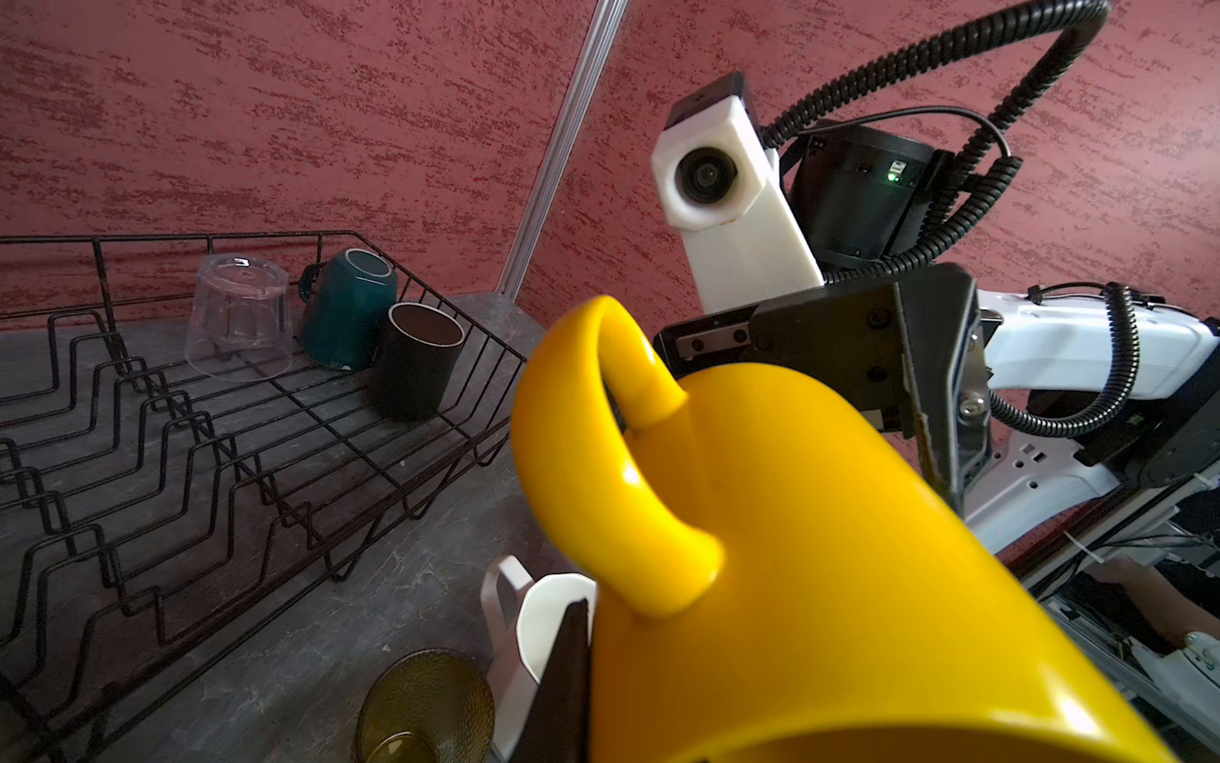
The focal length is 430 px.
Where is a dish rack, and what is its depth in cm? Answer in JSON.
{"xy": [192, 494], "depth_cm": 34.1}
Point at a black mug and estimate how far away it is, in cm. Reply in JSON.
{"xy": [421, 332], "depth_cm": 46.4}
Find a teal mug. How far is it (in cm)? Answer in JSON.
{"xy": [353, 295], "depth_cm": 45.1}
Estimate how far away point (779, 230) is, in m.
0.16
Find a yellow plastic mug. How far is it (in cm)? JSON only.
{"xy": [815, 624], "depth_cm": 5.0}
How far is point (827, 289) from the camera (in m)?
0.16
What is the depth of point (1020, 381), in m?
0.27
